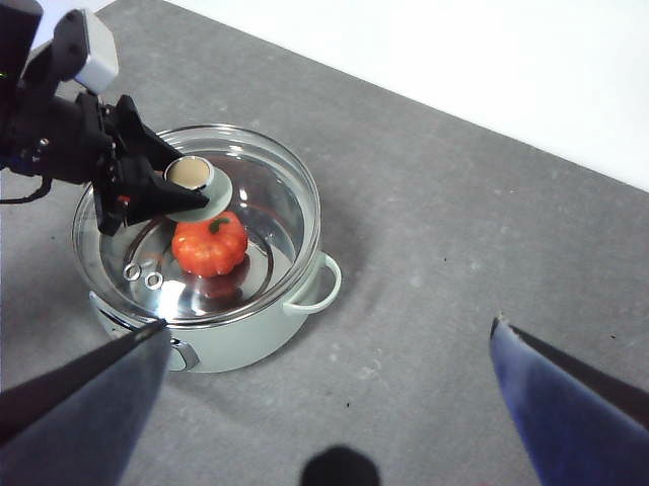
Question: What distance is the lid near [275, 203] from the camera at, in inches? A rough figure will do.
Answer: 21 in

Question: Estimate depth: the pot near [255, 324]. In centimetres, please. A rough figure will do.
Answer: 43 cm

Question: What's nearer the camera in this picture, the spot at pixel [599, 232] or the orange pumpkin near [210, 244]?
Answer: the orange pumpkin near [210, 244]

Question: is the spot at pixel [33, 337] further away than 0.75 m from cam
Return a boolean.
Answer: false

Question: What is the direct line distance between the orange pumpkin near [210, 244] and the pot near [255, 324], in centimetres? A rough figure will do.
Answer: 11 cm

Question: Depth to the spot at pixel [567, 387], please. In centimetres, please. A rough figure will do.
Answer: 10 cm

